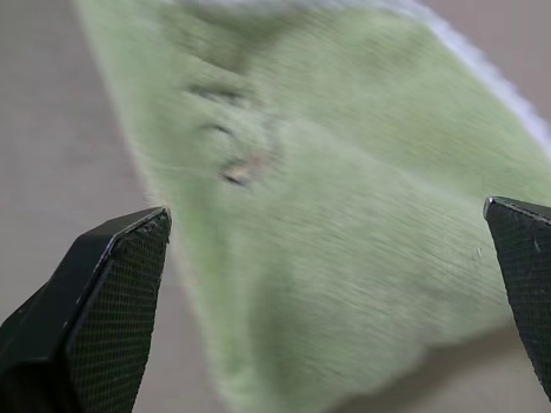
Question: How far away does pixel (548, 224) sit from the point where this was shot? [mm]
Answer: 78 mm

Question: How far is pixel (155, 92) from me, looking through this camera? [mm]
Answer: 173 mm

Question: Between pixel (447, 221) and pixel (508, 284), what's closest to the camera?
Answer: Pixel (508, 284)

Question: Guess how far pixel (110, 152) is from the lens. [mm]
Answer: 172 mm

